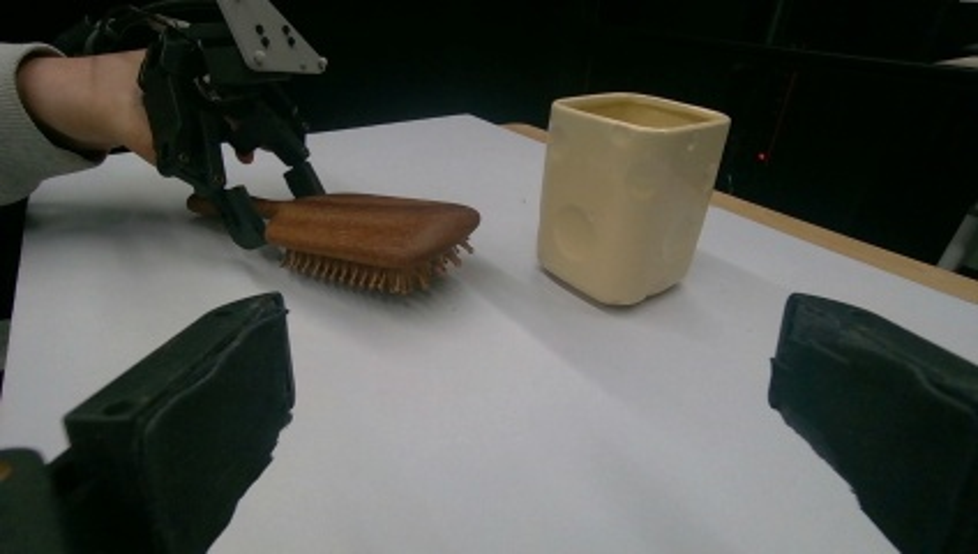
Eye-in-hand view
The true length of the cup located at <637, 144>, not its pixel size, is 13.7 centimetres.
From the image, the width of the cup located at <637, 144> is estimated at 9.7 centimetres.
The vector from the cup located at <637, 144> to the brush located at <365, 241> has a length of 15.1 centimetres.
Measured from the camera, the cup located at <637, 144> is 24.8 centimetres away.
